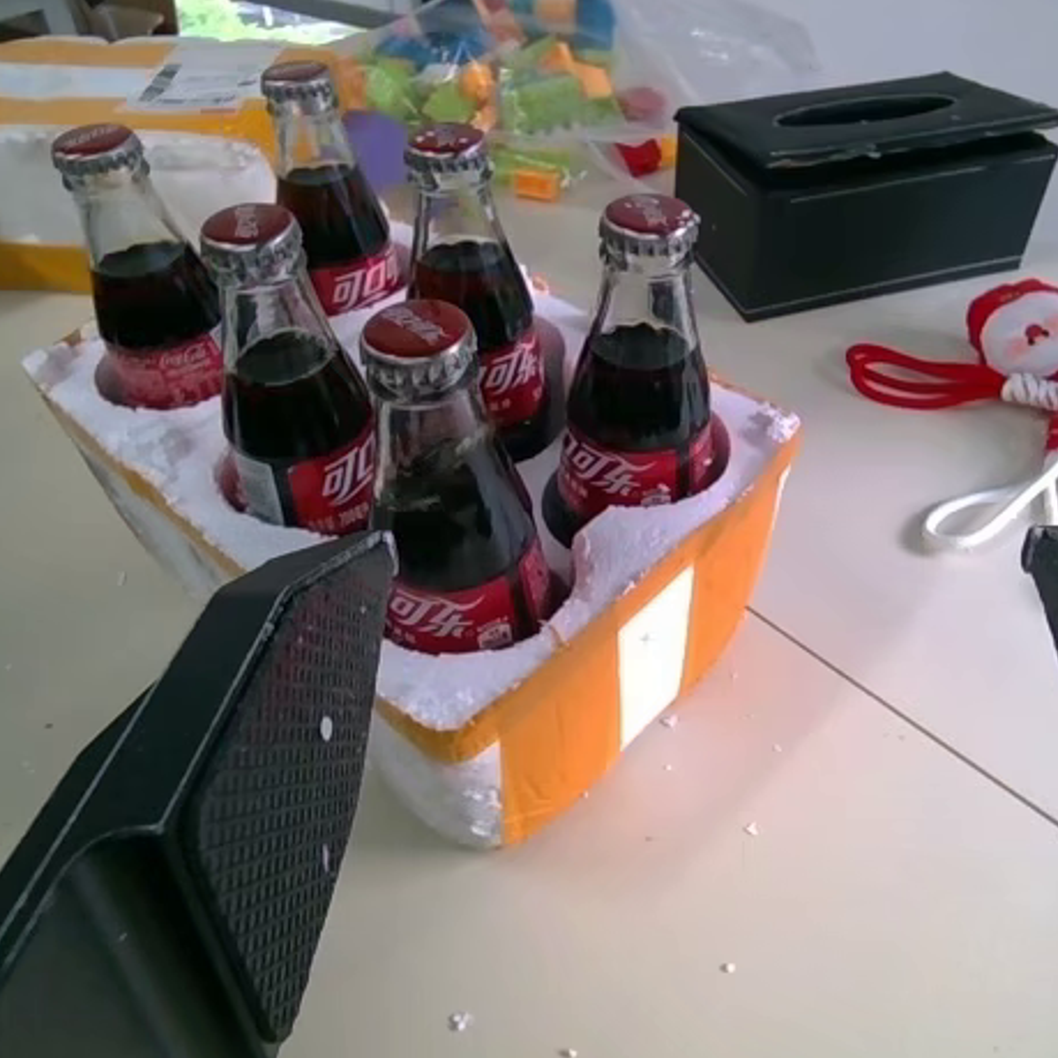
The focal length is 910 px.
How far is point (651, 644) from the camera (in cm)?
29.7
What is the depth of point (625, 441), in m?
0.290
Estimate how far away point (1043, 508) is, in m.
0.434
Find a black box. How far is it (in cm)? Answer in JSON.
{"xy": [860, 190], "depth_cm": 52.9}
